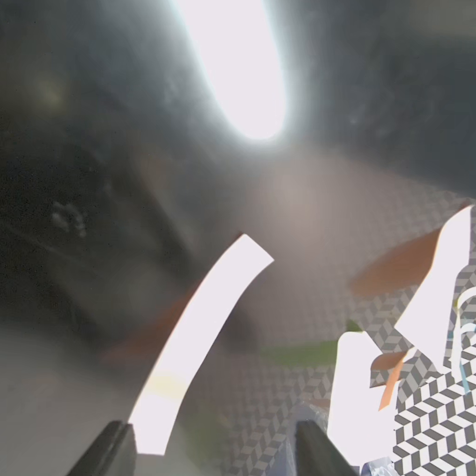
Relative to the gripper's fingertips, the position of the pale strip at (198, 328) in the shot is higher.
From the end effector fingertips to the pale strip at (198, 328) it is 30 mm.
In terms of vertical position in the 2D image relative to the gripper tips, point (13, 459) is further down.
